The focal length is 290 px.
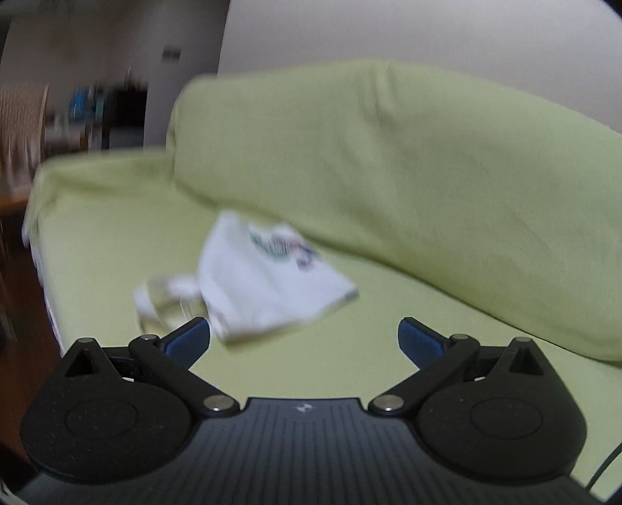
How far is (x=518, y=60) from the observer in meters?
0.448

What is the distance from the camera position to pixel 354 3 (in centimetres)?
67.2

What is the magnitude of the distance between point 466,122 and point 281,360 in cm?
53.6

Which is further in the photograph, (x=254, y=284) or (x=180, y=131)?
(x=180, y=131)

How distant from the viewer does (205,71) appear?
2.569 meters

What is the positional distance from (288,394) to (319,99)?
0.689 m

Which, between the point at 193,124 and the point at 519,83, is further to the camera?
the point at 193,124

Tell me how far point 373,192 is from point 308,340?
0.382m

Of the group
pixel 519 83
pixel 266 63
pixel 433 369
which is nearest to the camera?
pixel 433 369

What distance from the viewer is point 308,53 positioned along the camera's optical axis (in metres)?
0.834

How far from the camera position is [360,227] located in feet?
2.290

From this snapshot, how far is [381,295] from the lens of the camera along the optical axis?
57.0cm

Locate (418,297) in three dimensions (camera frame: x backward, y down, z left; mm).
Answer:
(-576, 97, -243)

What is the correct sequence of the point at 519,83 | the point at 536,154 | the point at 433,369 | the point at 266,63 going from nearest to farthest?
the point at 433,369 < the point at 536,154 < the point at 519,83 < the point at 266,63

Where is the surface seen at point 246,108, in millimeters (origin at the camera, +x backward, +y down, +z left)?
(-857, -462, 179)

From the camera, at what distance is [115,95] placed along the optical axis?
87.07 inches

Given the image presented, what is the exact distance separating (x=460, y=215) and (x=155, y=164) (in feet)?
3.996

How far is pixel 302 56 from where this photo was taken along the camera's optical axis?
0.851 m

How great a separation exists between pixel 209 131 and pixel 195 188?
9.00 inches

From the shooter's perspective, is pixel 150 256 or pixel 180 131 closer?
pixel 150 256

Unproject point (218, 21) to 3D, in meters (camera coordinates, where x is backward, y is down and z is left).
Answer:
(-2.319, -2.461, 0.891)

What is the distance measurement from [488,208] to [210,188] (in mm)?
884

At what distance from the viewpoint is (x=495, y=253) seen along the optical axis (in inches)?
18.49
